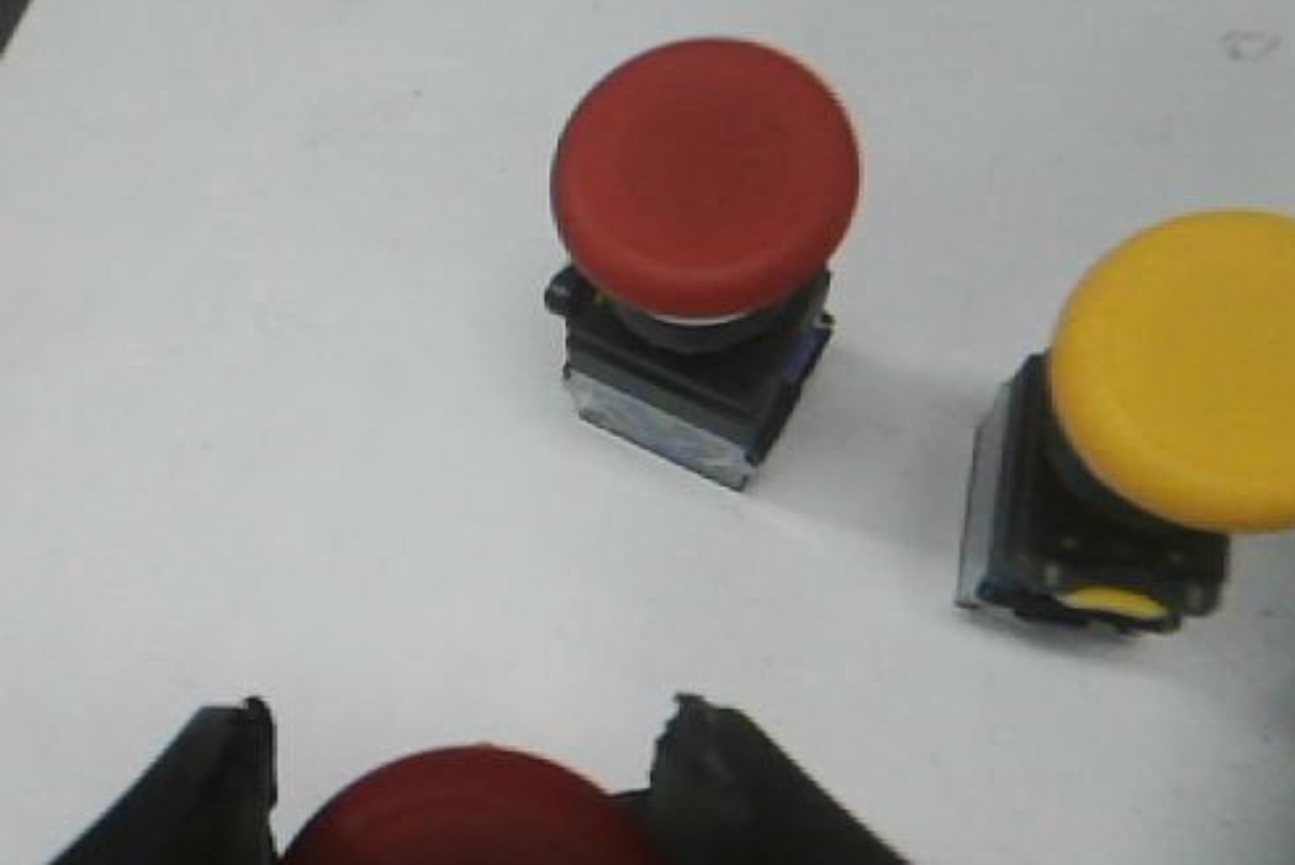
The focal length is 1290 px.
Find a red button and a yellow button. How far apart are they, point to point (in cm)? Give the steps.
Red button: pixel (709, 160), depth: about 16.4 cm
Yellow button: pixel (1180, 369), depth: about 14.8 cm
Difference across the image: about 5.7 cm
Depth difference = 16.4 - 14.8 = 1.6 cm
Total distance = sqrt(difference across the image^2 + depth difference^2) = sqrt(5.7^2 + 1.6^2) = 5.9 cm
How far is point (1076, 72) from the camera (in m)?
0.241
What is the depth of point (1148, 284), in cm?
15.1
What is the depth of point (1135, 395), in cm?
14.8
